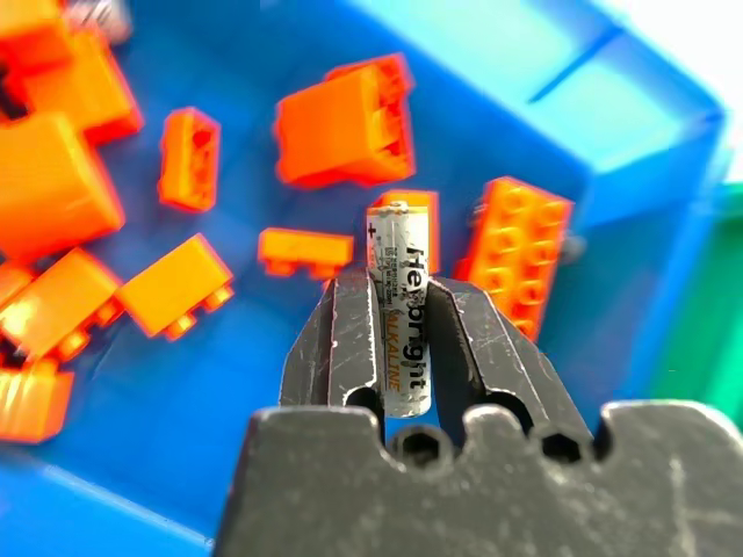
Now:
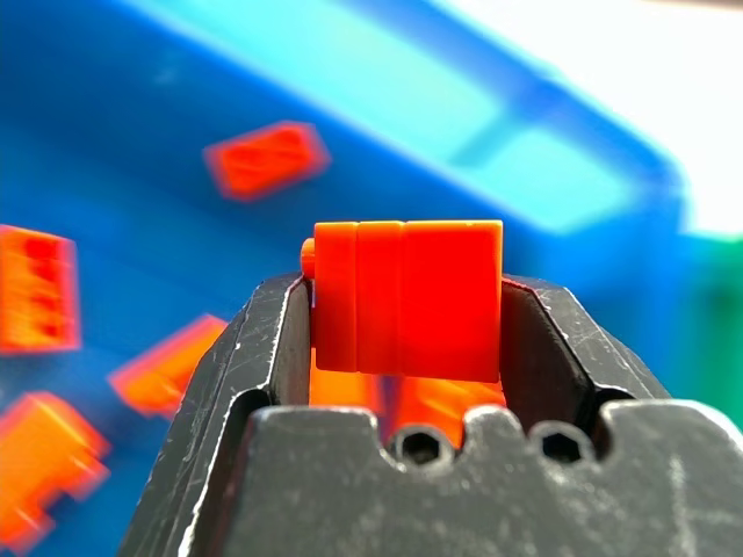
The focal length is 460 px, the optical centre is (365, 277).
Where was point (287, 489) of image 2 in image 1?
on the gripper
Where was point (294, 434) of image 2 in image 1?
on the gripper
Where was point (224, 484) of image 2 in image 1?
on the gripper
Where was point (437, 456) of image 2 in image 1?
on the gripper
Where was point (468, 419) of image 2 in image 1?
on the gripper
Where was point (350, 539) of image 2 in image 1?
on the gripper
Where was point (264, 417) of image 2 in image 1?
on the gripper
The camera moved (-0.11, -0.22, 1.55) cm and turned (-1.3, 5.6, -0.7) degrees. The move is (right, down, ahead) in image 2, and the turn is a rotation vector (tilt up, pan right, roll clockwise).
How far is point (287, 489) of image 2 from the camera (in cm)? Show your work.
In image 1: it moves with the camera, so can't triangulate
Depth by eye ≈ 5.4 cm
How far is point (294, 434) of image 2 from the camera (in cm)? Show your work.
In image 1: it moves with the camera, so can't triangulate
Depth by eye ≈ 5.9 cm
